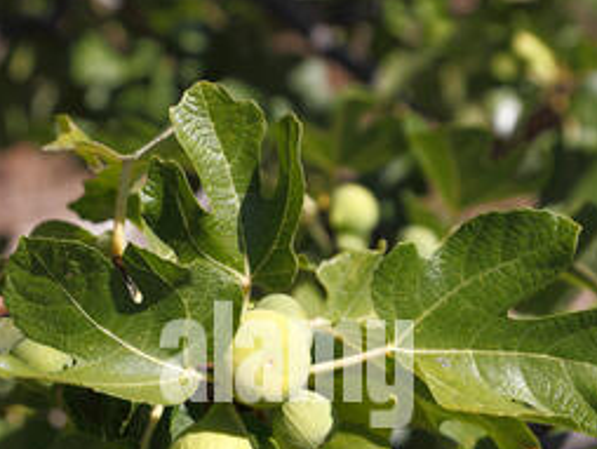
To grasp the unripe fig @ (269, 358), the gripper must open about 33 millimeters.
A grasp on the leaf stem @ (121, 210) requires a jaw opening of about 4 millimeters.
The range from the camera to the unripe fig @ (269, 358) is 660 millimeters.
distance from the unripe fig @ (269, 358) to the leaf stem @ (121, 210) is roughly 113 millimeters
